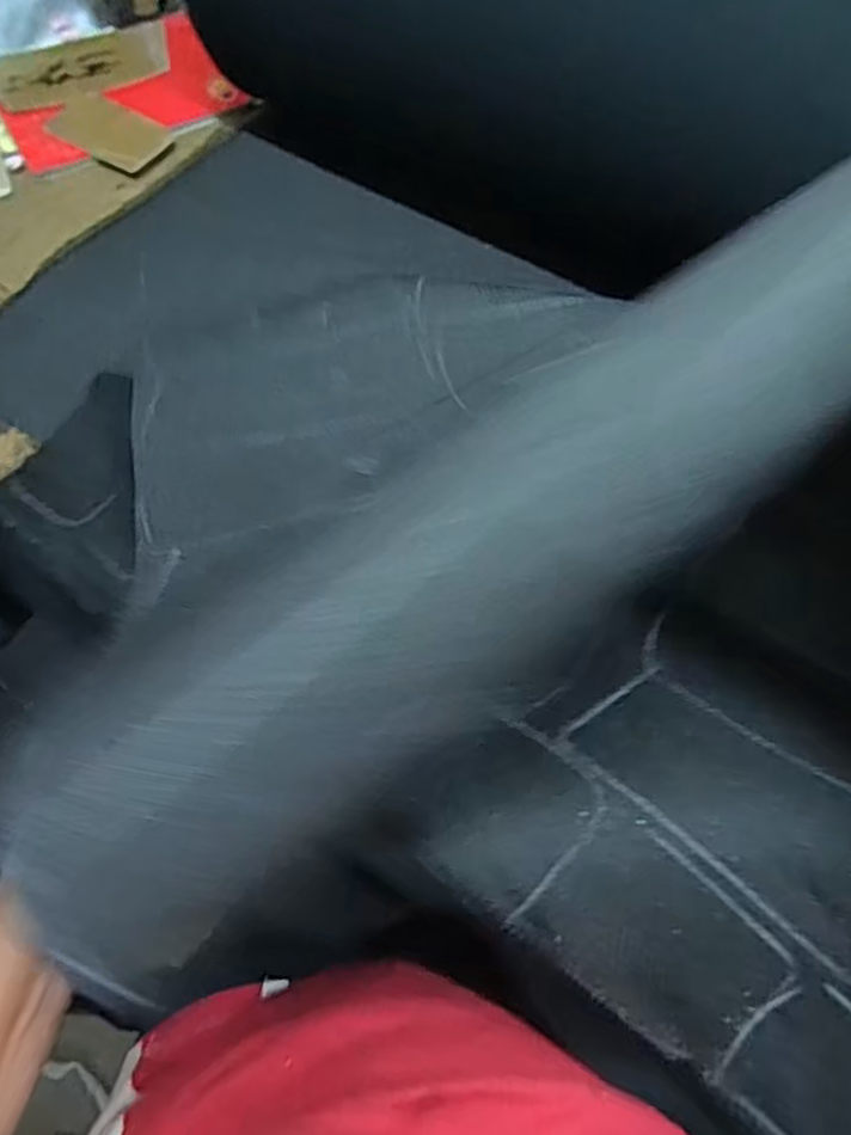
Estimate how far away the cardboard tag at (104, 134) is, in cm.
62.2
